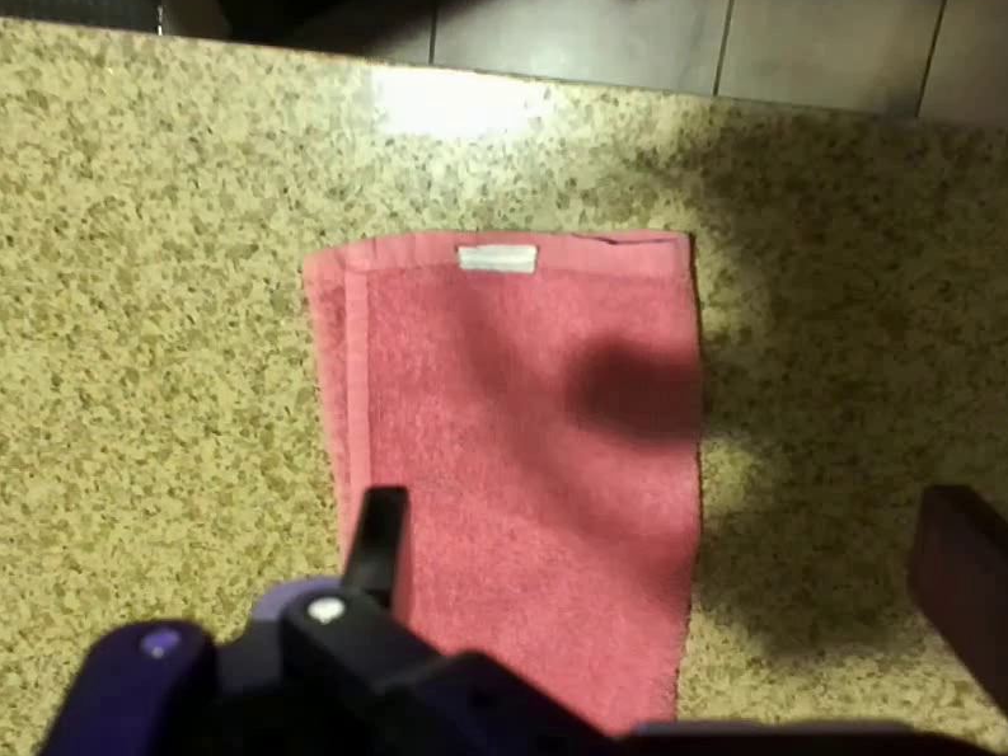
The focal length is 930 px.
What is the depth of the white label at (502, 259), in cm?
35.0
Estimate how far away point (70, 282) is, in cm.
38.0
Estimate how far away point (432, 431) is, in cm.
38.1
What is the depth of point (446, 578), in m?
0.403
